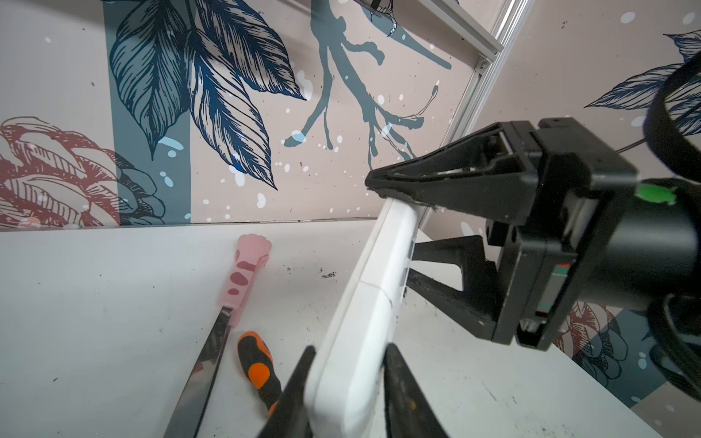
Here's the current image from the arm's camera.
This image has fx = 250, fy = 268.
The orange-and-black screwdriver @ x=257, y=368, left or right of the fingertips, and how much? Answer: Left: 80mm.
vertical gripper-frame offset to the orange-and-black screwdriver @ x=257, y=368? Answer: Down: 127mm.
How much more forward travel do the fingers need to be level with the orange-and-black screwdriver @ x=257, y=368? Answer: 79mm.
